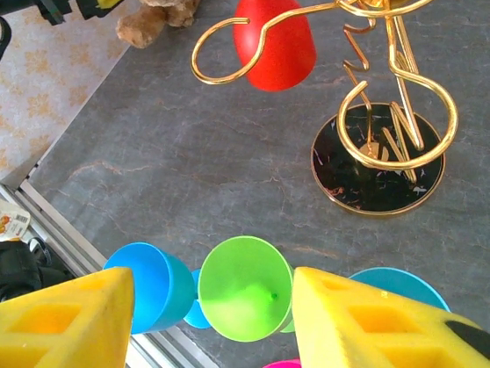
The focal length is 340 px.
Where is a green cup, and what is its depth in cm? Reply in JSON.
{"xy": [245, 289], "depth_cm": 36.0}
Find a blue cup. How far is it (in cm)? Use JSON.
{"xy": [162, 280], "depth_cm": 38.1}
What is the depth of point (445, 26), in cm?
49.1
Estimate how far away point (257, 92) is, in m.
0.567
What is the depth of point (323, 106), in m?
0.512
